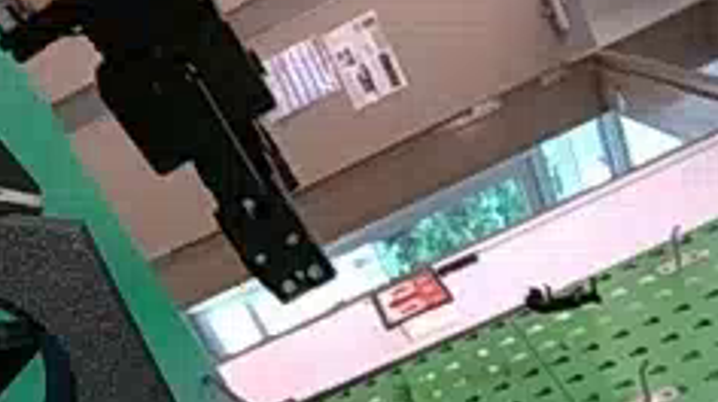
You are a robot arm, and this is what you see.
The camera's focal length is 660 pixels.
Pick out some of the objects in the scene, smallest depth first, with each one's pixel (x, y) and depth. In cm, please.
1. red sign: [418, 293], 155.5 cm
2. white paper sheet: [360, 50], 226.0 cm

